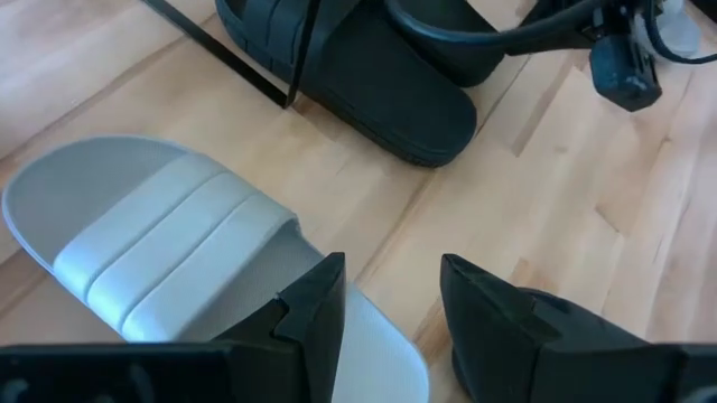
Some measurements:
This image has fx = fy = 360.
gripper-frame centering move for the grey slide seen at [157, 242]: 11.0 centimeters left; 2.2 centimeters down.
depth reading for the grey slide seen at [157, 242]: 17.7 centimeters.
